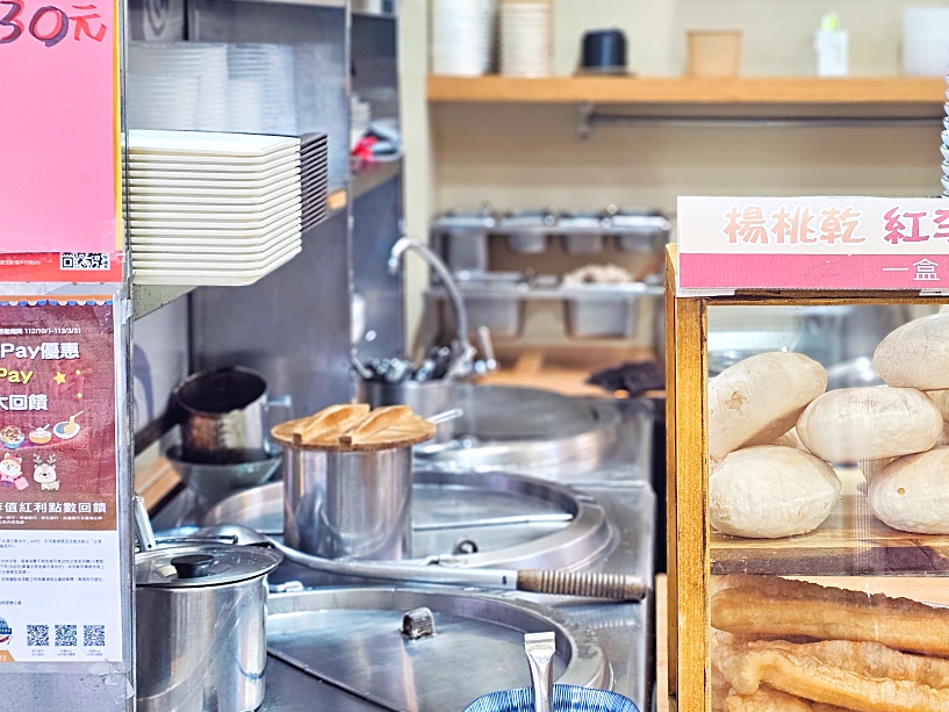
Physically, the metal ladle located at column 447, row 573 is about 0.41m in length.
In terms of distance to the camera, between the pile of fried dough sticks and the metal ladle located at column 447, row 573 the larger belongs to the metal ladle.
